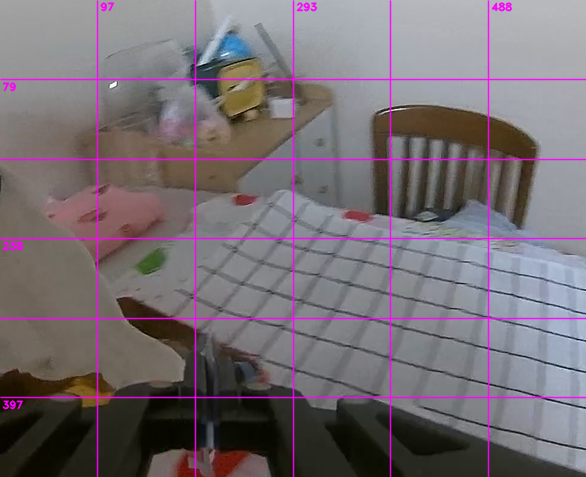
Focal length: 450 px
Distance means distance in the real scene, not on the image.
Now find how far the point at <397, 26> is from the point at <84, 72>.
80.4 centimeters
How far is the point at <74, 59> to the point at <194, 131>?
31.1 centimeters
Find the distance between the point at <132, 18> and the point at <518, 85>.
100.3 centimeters
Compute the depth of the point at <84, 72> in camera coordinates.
84.5 centimeters
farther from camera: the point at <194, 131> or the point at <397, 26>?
The point at <397, 26>
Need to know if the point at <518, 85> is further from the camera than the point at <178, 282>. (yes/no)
Yes
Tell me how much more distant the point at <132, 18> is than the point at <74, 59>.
13.4 centimeters
